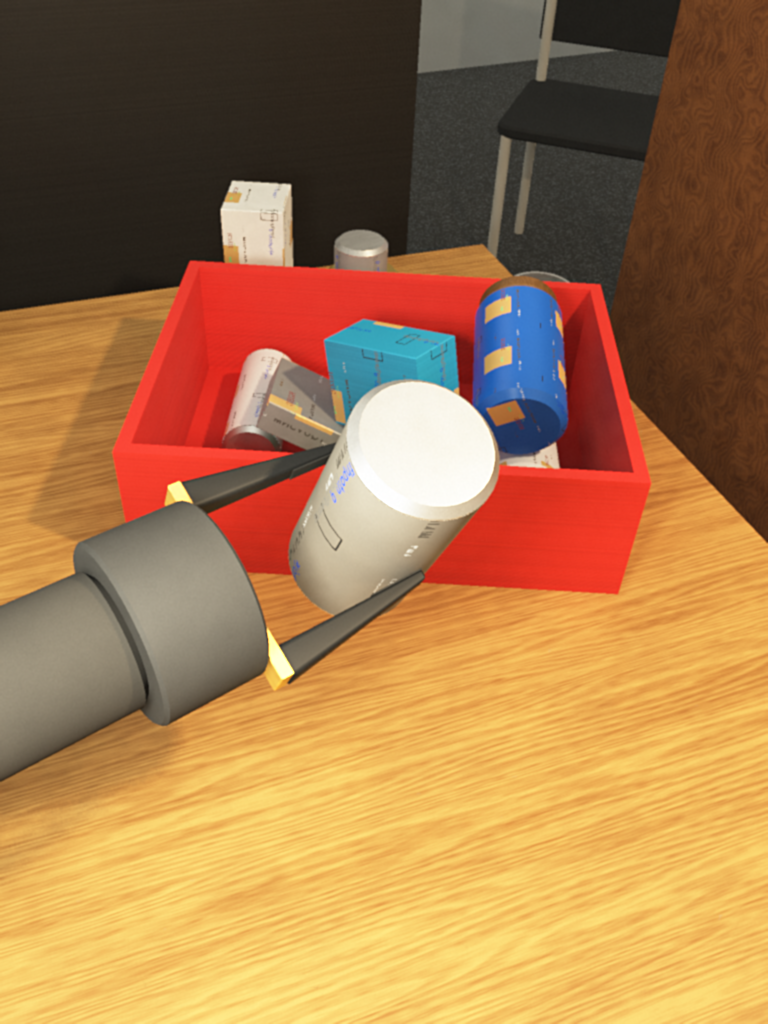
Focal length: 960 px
closer: the can @ [392, 492] or pixel [49, 771] = can @ [392, 492]
the box @ [299, 407] depth value (cm) = 82.4
depth reading for the jar @ [520, 365] (cm) = 76.5
camera range to pixel [271, 342] (cm) = 97.9
